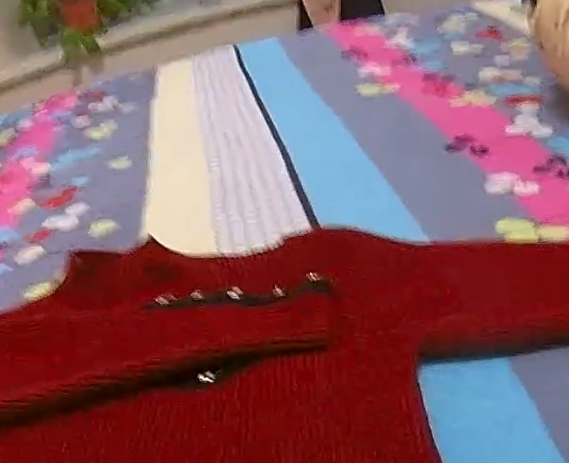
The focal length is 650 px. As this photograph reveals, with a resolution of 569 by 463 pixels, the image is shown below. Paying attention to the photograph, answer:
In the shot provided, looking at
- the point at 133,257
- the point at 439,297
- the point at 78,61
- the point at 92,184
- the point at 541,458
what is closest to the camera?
the point at 541,458

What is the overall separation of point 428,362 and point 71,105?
125.5cm

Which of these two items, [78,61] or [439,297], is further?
[78,61]

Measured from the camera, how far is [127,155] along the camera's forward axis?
42.01 inches

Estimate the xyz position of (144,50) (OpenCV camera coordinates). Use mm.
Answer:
(-445, -608, 2065)

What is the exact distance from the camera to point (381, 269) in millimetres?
577

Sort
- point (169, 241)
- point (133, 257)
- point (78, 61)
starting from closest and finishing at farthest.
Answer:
point (133, 257), point (169, 241), point (78, 61)

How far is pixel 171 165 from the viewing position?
0.975m

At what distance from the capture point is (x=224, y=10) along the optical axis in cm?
205.2

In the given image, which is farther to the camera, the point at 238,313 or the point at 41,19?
the point at 41,19

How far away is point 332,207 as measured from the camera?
749mm

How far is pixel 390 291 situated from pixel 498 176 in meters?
0.296

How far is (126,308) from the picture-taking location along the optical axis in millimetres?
599

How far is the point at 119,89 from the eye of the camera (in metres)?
1.522

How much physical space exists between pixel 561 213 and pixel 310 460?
42.1cm

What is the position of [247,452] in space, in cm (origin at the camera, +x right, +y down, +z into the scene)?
(-2.5, 14.7, 42.1)

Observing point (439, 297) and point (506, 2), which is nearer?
point (439, 297)

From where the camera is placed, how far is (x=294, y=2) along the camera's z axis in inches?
81.44

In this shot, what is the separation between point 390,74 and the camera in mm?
1203

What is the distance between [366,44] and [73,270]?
983mm

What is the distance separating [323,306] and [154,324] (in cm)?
14.7

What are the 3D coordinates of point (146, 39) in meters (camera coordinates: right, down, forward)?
(-0.438, -0.640, 2.052)

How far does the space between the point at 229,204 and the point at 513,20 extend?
3.325 feet
